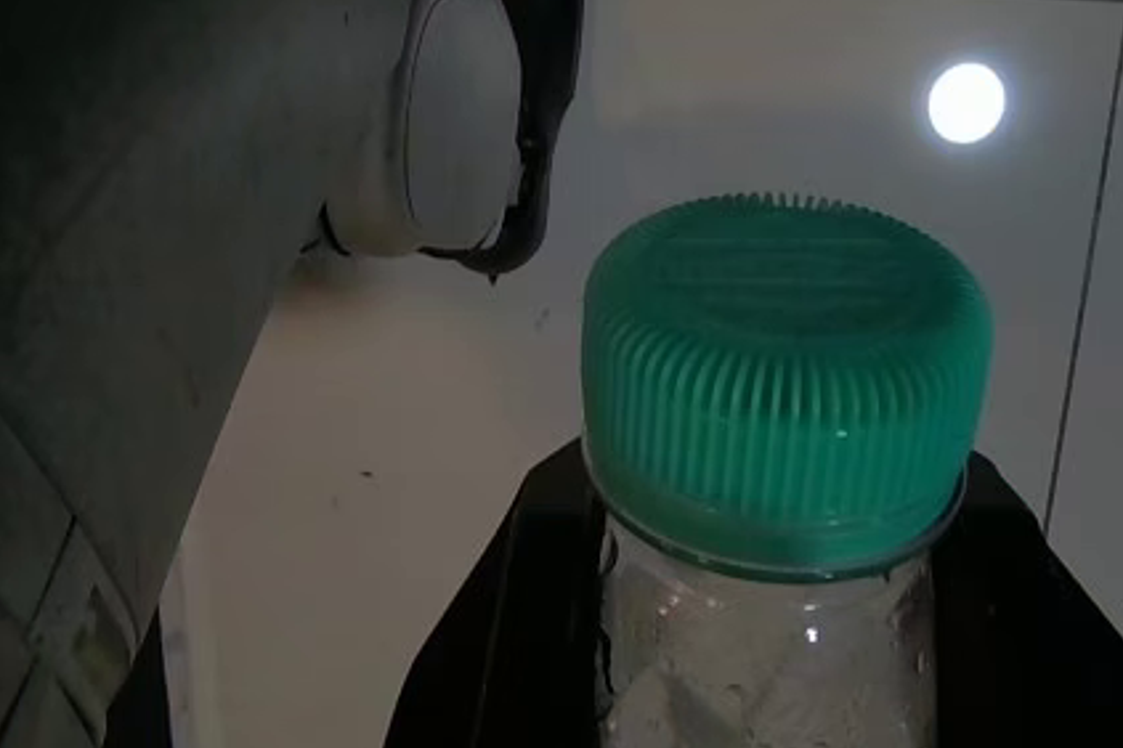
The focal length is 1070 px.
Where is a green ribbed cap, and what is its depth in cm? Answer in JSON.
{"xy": [789, 354], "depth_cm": 6.8}
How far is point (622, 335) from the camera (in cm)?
7.0
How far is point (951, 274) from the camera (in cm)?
7.8
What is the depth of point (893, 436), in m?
0.07
